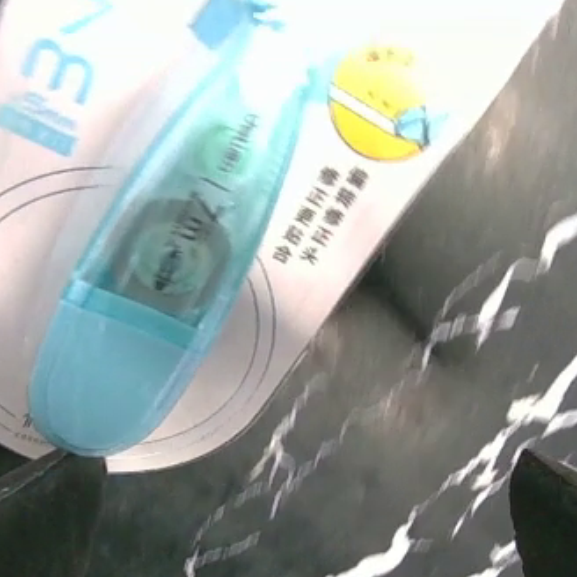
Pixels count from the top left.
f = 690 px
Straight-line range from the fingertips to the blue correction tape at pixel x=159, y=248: 61 millimeters.
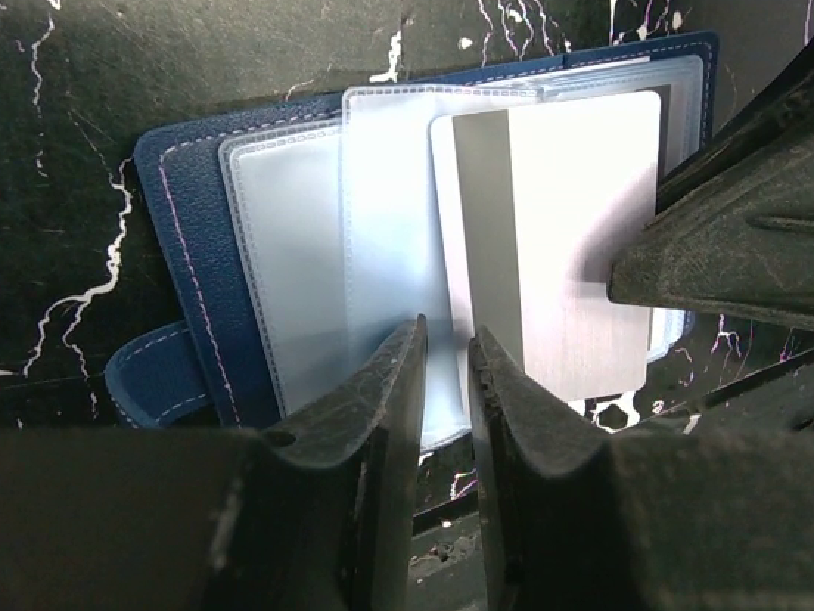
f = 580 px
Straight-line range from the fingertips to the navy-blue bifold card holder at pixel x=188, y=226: 67 millimeters.
